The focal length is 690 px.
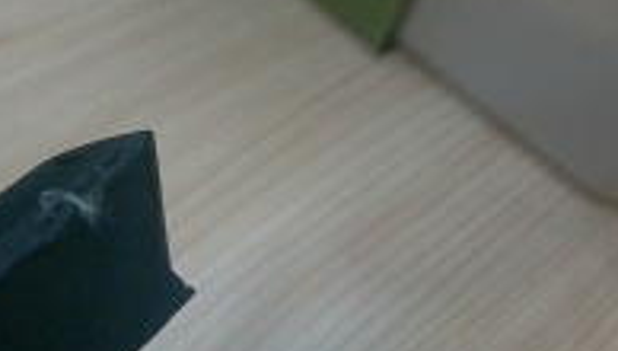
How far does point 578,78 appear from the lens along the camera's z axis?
16.0 centimetres

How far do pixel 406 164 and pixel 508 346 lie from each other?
2.45 inches

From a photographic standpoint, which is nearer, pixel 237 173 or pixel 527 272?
pixel 527 272

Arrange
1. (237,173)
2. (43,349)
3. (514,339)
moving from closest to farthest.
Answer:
(43,349) < (514,339) < (237,173)

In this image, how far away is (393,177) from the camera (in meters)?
0.203

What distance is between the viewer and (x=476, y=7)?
17.7cm

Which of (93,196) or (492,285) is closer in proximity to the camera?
(93,196)

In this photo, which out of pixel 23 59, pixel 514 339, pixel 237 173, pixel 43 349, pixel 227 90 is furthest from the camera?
pixel 23 59

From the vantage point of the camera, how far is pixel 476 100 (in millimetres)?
208

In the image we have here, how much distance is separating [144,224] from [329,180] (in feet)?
0.404

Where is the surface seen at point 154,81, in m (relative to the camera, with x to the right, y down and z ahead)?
(-0.050, -0.031, 0.239)

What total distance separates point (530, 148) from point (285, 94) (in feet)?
0.265

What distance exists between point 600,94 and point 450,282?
0.203 feet

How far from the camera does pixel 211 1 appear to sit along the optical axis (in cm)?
26.0

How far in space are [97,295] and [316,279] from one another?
11.4 centimetres

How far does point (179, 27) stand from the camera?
0.254 meters

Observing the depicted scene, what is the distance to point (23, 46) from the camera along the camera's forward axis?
0.847ft

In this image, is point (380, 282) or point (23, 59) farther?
point (23, 59)

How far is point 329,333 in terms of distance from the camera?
0.177m

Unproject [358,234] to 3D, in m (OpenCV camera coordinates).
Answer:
(0.014, 0.016, 0.193)

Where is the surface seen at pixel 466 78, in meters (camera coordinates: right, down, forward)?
(0.048, -0.029, 0.203)

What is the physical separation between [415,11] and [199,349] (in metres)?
0.111

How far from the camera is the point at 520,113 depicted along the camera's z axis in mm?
190
